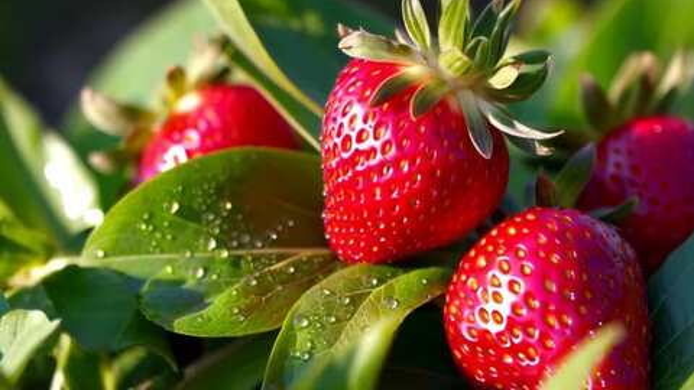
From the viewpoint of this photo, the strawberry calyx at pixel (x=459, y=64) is 28.7 centimetres away.
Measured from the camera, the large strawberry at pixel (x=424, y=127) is 28.8 centimetres away.
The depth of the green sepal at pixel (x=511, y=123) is 28.9 centimetres.
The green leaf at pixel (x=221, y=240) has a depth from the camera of 30.0 centimetres.
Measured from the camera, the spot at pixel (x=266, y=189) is 30.8 centimetres away.
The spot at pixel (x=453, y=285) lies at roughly 28.9 centimetres from the camera.
